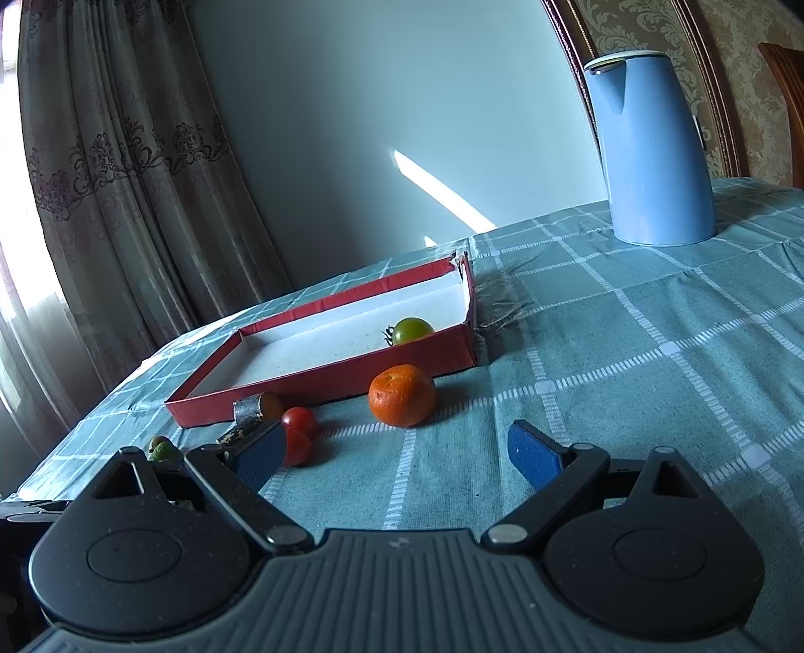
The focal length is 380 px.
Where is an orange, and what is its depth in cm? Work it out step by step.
Pixel: (402, 395)
Edge pixels: (371, 412), (432, 381)
Size in pixels = sqrt((432 - 371)^2 + (412 - 381)^2) = 68 px
Real size ≈ 4.4 cm
Distance = focal length * real size / size in pixels = 380 * 4.4 / 68 = 24.6 cm
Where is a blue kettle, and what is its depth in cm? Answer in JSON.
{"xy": [651, 150], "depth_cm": 30.2}
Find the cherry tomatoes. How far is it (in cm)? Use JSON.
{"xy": [300, 421], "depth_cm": 25.4}
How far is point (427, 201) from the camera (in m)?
1.122
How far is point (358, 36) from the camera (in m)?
0.910
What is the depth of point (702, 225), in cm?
31.1
